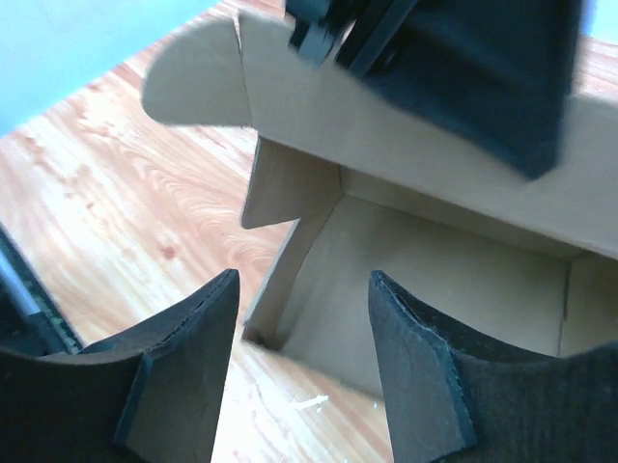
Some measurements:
Robot, how far forward along the approach axis is the cardboard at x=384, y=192 from your fingertips? Measure in inches. A rough figure will do. -> 7 in
Figure out whether the cardboard lies left or right of the hand. -> Right
